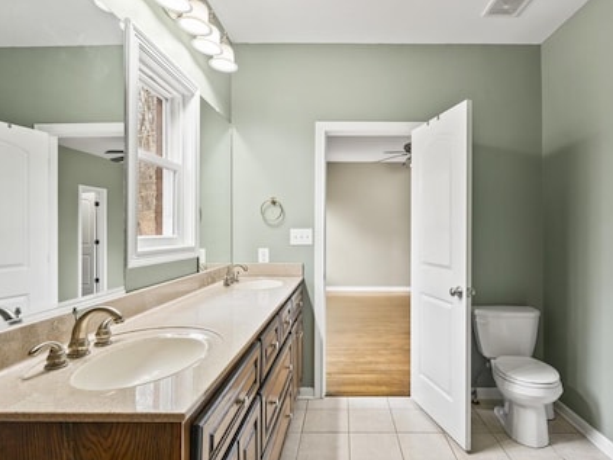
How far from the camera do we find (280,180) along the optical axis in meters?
2.86

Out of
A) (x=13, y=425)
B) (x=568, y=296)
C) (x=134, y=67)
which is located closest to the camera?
(x=13, y=425)

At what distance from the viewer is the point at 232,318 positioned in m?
1.63

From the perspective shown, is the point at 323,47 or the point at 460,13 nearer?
the point at 460,13

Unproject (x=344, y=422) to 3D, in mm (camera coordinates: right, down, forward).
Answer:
(257, 1252, 2420)

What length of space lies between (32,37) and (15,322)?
0.82 m

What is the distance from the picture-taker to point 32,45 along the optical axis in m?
1.20

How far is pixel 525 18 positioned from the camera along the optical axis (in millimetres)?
2350

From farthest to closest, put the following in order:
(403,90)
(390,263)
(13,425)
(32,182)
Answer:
(390,263) → (403,90) → (32,182) → (13,425)

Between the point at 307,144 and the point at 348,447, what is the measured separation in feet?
6.63

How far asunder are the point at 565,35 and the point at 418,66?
97 centimetres

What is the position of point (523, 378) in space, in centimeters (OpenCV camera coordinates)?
(125, 85, 203)

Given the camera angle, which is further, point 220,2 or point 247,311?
point 220,2

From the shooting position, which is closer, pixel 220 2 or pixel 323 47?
pixel 220 2

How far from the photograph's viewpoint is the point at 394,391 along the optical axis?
284 centimetres

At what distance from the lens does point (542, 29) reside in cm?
247

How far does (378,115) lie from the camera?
2786mm

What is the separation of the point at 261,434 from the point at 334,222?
19.4ft

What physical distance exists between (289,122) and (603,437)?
9.26ft

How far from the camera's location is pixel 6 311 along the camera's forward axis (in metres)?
1.10

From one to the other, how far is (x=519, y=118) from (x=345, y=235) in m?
4.76

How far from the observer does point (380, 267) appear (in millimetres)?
7174

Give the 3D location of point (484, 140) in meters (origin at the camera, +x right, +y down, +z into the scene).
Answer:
(1.33, -0.67, 2.69)
